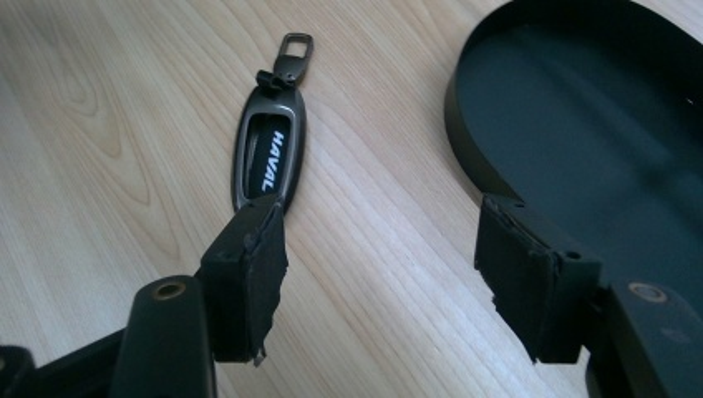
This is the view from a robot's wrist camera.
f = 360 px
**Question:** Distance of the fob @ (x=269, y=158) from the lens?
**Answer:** ~208 mm

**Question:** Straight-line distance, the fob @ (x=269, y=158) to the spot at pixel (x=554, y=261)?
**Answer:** ~168 mm

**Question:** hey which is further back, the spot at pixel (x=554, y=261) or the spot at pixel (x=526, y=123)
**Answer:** the spot at pixel (x=526, y=123)

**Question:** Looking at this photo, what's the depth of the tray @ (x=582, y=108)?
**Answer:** ~236 mm

